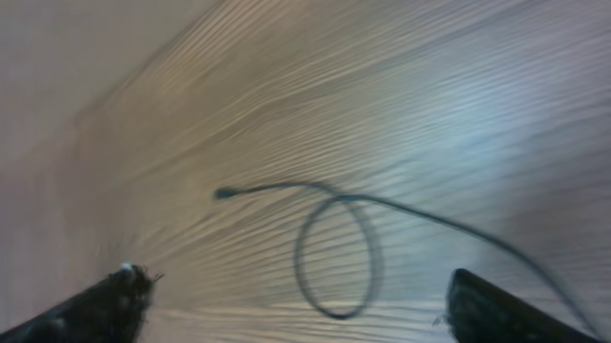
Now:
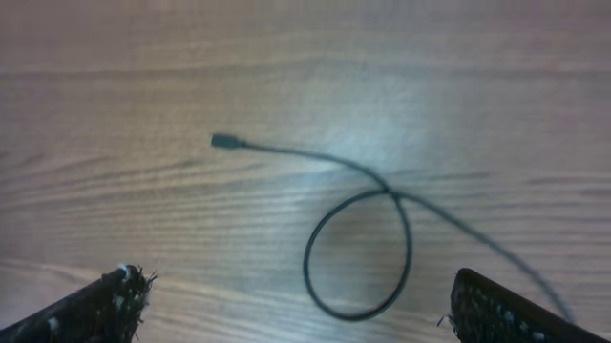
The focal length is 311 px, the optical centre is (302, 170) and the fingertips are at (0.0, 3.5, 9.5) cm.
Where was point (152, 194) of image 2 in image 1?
[194, 246]
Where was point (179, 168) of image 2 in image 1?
[204, 221]
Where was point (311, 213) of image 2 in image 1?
[292, 232]
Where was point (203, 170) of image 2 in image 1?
[217, 218]
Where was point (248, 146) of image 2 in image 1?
[237, 192]
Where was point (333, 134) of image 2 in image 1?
[288, 163]
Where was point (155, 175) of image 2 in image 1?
[192, 232]
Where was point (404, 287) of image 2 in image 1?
[378, 280]
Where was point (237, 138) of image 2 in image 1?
[229, 188]
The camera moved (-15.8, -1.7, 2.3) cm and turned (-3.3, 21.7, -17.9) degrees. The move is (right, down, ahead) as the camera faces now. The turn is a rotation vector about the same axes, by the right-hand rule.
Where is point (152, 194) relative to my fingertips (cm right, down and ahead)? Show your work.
In image 1: (194, 246)
Lens distortion: small
Corrected for the turn = (194, 246) rotated by (3.3, -21.7, 17.9) degrees = (15, 177)
Shift in x = 15 - 152 = -137 px
Pixels from centre = 15 - 302 = -287 px
Depth = (focal length * move right - pixels from centre * move ahead) / shift = (311 * (-15.8) - (-287) * 2.3) / (-137) = (-4913.8 - (-660.1)) / (-137) = -4253.7 / (-137) = 31.0 cm
Right of the camera: about -15.1 cm
Down from the camera: about 2.5 cm
Offset = (right, down, depth) - fingertips = (-15.1, 2.5, 31.0) - (0.0, 3.5, 9.5) = (-15.1, -1.0, 21.5) cm
Between the fingers? no
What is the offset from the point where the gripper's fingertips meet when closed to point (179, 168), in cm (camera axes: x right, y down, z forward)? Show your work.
In image 1: (204, 221)
Lens distortion: small
Corrected for the turn = (204, 221) rotated by (3.3, -21.7, 17.9) degrees = (40, 151)
Shift in x = 40 - 179 = -139 px
Pixels from centre = 40 - 302 = -262 px
Depth = (focal length * move right - pixels from centre * move ahead) / shift = (311 * (-15.8) - (-262) * 2.3) / (-139) = (-4913.8 - (-602.6)) / (-139) = -4311.2 / (-139) = 31.0 cm
Right of the camera = (x - centre x) * depth / focal length = (179 - 302) * 31.0 / 311 = -12.3 cm
Down from the camera = (y - centre y) * depth / focal length = (168 - 170) * 31.0 / 311 = -0.2 cm
Offset = (right, down, depth) - fingertips = (-12.3, -0.2, 31.0) - (0.0, 3.5, 9.5) = (-12.3, -3.7, 21.5) cm
Between the fingers? no
